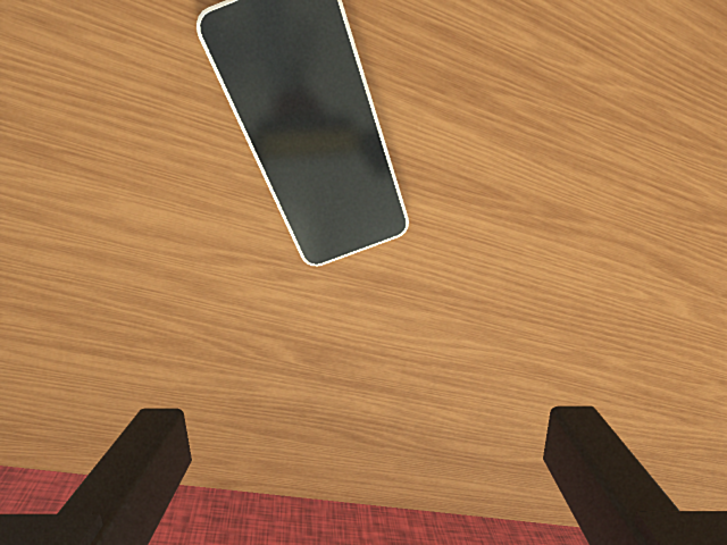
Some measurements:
Relative to the camera, the phone at 307,120 sits at a depth of 9.2 in.
The surface at 324,251 sits 10.7 in from the camera.
The surface at 51,90 appears at a camera distance of 8.7 in.
From the camera's viewpoint, the farther of the surface at 131,278 and the surface at 484,399 is the surface at 484,399.
The picture puts the surface at 679,376 at a depth of 15.1 in.
